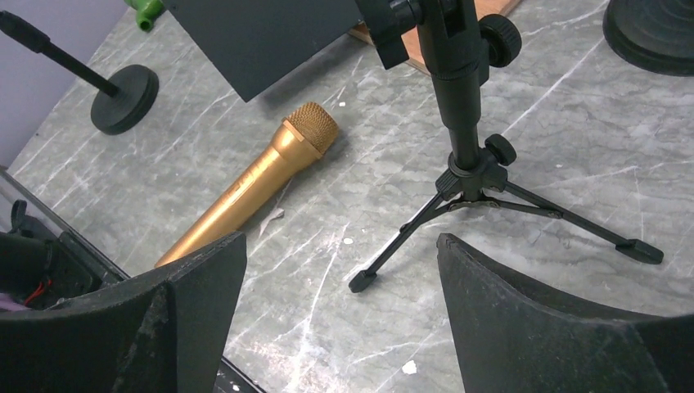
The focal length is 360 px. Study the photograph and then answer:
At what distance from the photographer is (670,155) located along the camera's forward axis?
0.24 meters

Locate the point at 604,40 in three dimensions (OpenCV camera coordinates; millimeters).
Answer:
(203, -125, 284)

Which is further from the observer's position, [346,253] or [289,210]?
[289,210]

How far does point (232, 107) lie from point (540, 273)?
1.166ft

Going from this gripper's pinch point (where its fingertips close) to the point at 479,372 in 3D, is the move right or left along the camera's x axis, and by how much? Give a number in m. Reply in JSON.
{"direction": "right", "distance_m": 0.041}

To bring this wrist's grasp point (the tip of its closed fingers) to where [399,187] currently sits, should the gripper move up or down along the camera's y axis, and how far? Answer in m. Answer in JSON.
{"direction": "up", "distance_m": 0.025}

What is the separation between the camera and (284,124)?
1.023 ft

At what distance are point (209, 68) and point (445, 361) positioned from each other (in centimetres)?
43.5

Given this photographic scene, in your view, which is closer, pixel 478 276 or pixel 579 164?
pixel 478 276

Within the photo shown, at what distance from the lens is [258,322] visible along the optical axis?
29.9 centimetres

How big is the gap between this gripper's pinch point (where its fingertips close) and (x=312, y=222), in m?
0.17

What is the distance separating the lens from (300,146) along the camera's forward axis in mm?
306

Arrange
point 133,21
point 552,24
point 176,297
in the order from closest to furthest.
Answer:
point 176,297 → point 552,24 → point 133,21

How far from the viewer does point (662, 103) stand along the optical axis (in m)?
0.25

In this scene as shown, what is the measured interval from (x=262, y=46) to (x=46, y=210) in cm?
38.8

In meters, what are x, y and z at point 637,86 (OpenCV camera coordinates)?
(0.211, -0.081, 0.262)

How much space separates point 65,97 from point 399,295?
25.02 inches

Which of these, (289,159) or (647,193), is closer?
(647,193)

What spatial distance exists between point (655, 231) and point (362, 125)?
23.4 centimetres

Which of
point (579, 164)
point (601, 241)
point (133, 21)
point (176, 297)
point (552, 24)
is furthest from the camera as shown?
point (133, 21)

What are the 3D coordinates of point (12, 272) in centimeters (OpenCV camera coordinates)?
(-36.1, 8.2, 37.2)

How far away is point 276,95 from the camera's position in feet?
1.30

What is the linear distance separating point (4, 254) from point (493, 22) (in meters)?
0.49

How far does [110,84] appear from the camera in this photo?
1.553ft

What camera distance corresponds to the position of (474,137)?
0.18 m

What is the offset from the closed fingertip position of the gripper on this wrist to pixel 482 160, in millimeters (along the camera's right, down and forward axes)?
(81, -38, 57)

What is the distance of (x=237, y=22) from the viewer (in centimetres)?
32.2
